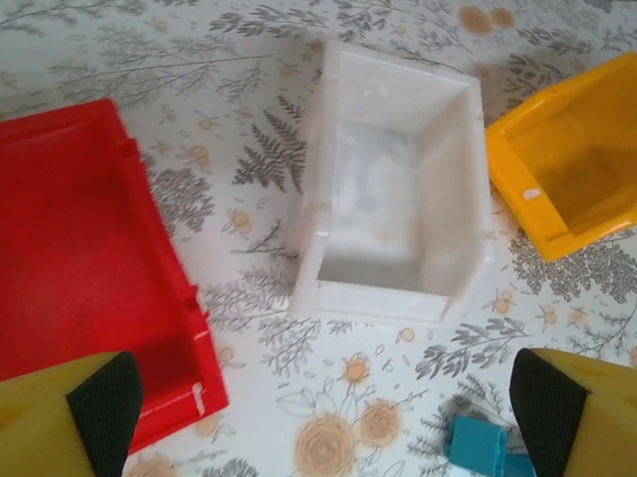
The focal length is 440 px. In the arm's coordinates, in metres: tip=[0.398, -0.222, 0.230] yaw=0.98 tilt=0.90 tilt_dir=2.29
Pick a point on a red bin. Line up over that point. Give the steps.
Red bin: at (42, 244)
Going straight down, the gripper lands at: (225, 392)
Gap right in the image ≈ -0.121 m
Gap up in the image ≈ 0.086 m
Image right, in the arm's axes = (cos(yaw), sin(yaw)) = (cos(0.98), sin(0.98)) = (0.557, 0.830)
Image up, in the arm's axes = (-sin(yaw), cos(yaw)) = (-0.830, 0.557)
Move = gap right × image right + gap up × image up = -0.121 × (0.557, 0.830) + 0.086 × (-0.830, 0.557) = (-0.139, -0.053) m
New position = tip + move = (0.398, -0.222) + (-0.139, -0.053) = (0.259, -0.275) m
Length of the move = √((-0.139)² + (-0.053)²) = 0.149 m
Already lined up (within 0.02 m)? 0.149 ≥ 0.02, so no
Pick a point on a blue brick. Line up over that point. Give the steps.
Blue brick: at (478, 448)
Going straight down, the gripper lands at: (225, 392)
Gap right in the image ≈ 0.165 m
Gap up in the image ≈ -0.035 m
Image right, in the arm's axes = (cos(yaw), sin(yaw)) = (cos(0.98), sin(0.98)) = (0.557, 0.830)
Image up, in the arm's axes = (-sin(yaw), cos(yaw)) = (-0.830, 0.557)
Move = gap right × image right + gap up × image up = 0.165 × (0.557, 0.830) + (-0.035) × (-0.830, 0.557) = (0.121, 0.117) m
New position = tip + move = (0.398, -0.222) + (0.121, 0.117) = (0.519, -0.105) m
Length of the move = √(0.121² + 0.117²) = 0.168 m
Already lined up (within 0.02 m)? 0.168 ≥ 0.02, so no
